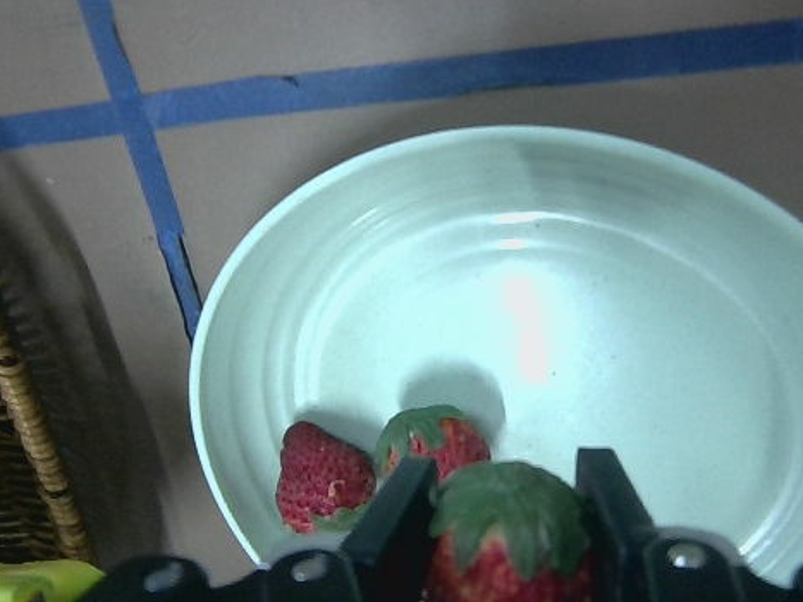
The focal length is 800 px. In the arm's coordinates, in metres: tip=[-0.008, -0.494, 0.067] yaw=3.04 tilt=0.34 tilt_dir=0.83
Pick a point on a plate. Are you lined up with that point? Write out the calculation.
Plate: at (587, 289)
Where the gripper would land: (503, 492)
Offset right in the picture ≈ 0.012 m
Offset up in the picture ≈ 0.013 m
Picture right, in the arm's axes = (cos(yaw), sin(yaw)) = (cos(3.04), sin(3.04)) = (-0.995, 0.101)
Picture up, in the arm's axes = (-sin(yaw), cos(yaw)) = (-0.101, -0.995)
Move = offset right × picture right + offset up × picture up = 0.012 × (-0.995, 0.101) + 0.013 × (-0.101, -0.995) = (-0.013, -0.012) m
New position = tip + move = (-0.008, -0.494) + (-0.013, -0.012) = (-0.021, -0.506) m
Length of the move = √((-0.013)² + (-0.012)²) = 0.018 m
Lined up (within 0.02 m)? 0.018 < 0.02, so yes
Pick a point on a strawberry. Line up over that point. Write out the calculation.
Strawberry: at (509, 573)
Where the gripper would land: (503, 492)
Offset right in the picture ≈ 0.006 m
Offset up in the picture ≈ 0.010 m (measured parallel to the ground, though from here the point appears below the landing spot)
Picture right, in the arm's axes = (cos(yaw), sin(yaw)) = (cos(3.04), sin(3.04)) = (-0.995, 0.101)
Picture up, in the arm's axes = (-sin(yaw), cos(yaw)) = (-0.101, -0.995)
Move = offset right × picture right + offset up × picture up = 0.006 × (-0.995, 0.101) + 0.010 × (-0.101, -0.995) = (-0.007, -0.009) m
New position = tip + move = (-0.008, -0.494) + (-0.007, -0.009) = (-0.015, -0.503) m
Length of the move = √((-0.007)² + (-0.009)²) = 0.011 m
Lined up to begin with (within 0.02 m)? 0.011 < 0.02, so yes
